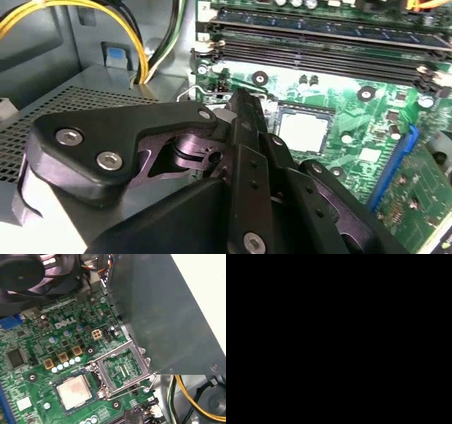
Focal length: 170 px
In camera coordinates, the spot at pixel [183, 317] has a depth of 0.11 m.
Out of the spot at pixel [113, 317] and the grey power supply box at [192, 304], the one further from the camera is the spot at pixel [113, 317].
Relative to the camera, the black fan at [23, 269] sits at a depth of 0.13 m.
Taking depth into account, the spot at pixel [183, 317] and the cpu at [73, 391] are 0.15 m apart.
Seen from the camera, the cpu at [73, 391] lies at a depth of 0.20 m.
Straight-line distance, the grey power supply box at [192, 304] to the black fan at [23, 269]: 0.12 m.
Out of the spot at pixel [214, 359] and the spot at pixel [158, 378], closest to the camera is the spot at pixel [214, 359].
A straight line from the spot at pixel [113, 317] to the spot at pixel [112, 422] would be 0.13 m long.
